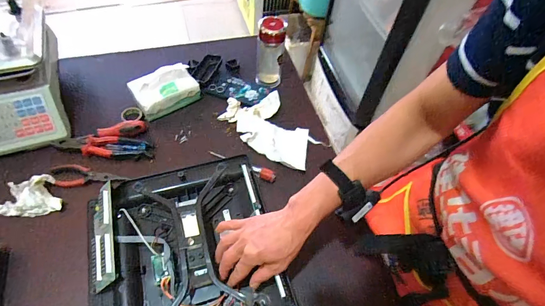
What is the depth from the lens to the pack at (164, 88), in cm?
71.4
